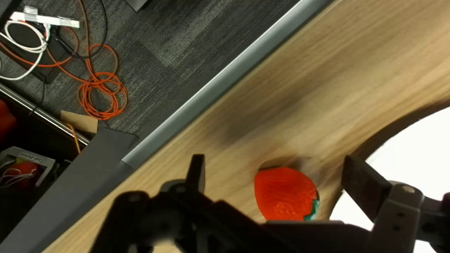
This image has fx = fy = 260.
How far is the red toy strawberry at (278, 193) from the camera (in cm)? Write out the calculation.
Physical size ≈ 4.6 cm
Edges: (254, 193), (318, 193)
Apparent size = 318 - 254 = 64 px
Depth = focal length * physical size / apparent size = 260 * 4.6 / 64 = 18.7 cm
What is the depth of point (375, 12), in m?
0.163
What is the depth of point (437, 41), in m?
0.172
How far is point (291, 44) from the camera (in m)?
0.170
